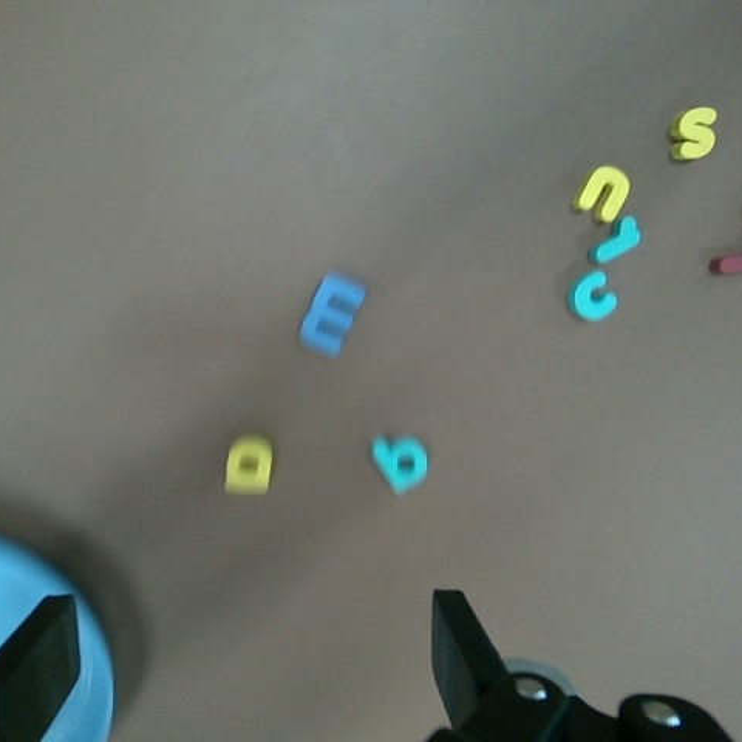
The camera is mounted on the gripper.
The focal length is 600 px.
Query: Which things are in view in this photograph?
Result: Several colourful letter shapes, a rounded blue object and black gripper parts are visible on and above a plain greyish-brown surface.
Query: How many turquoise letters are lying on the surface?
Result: There are three turquoise letters on the surface.
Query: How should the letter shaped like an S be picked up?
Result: Grasp it gently by its outer edges.
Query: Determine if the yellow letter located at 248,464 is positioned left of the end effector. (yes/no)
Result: Yes.
